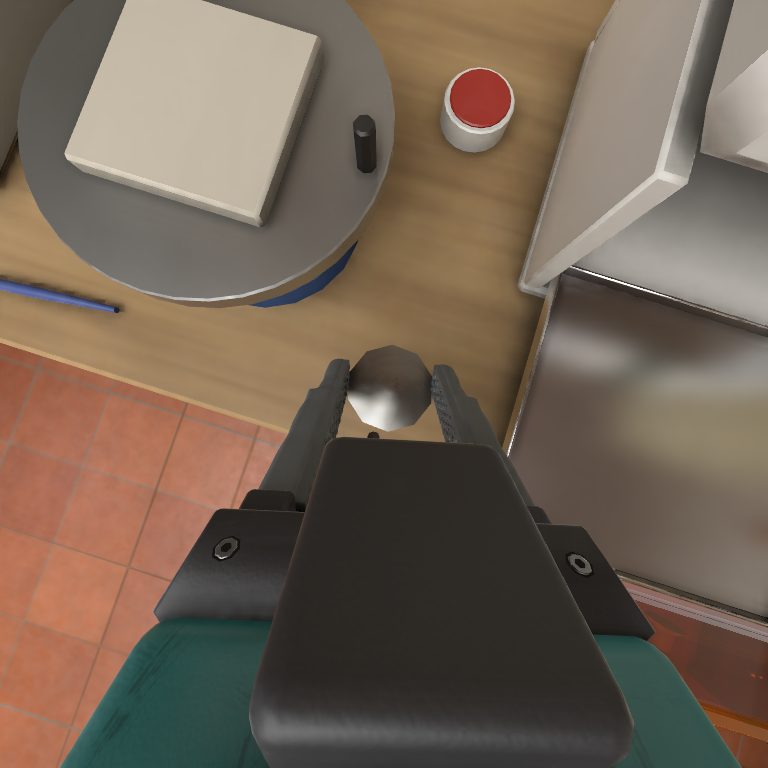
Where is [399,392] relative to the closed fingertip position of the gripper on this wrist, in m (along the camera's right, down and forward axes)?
(0.005, 0.010, -0.007)

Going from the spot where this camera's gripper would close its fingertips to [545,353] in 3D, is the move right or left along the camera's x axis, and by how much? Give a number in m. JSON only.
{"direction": "right", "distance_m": 0.125}

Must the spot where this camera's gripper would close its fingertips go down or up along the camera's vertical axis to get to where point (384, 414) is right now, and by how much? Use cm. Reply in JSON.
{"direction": "down", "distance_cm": 2.3}

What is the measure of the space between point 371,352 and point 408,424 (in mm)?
48

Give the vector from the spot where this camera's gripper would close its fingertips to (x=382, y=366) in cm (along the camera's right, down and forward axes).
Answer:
(-0.5, -0.5, -0.4)

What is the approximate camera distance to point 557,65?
0.263m

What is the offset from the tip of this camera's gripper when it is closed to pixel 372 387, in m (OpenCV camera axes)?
(-0.011, 0.008, -0.006)

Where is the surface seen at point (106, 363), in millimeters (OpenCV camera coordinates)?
(-238, -18, 243)

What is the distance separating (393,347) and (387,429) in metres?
0.049

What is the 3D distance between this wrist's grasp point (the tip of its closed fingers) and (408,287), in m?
0.114

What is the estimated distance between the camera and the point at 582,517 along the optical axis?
0.219 metres

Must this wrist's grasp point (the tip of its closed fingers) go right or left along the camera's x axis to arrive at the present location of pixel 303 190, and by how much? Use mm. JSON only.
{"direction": "left", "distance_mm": 51}

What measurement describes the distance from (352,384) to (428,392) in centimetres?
4.5

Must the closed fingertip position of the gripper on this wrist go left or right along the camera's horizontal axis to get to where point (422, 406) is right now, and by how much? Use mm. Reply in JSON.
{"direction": "right", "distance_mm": 19}

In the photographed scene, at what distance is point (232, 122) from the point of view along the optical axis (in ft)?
0.499

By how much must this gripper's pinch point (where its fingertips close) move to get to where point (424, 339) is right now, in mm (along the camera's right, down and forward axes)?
(31, -33, 78)

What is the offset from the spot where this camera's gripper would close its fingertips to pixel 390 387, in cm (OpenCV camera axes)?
(0.0, 0.8, -0.8)

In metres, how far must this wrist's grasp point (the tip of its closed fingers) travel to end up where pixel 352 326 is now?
0.095

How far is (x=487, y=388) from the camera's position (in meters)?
0.245

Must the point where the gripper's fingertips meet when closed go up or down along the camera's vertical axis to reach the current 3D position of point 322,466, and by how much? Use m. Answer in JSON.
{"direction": "down", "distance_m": 0.019}
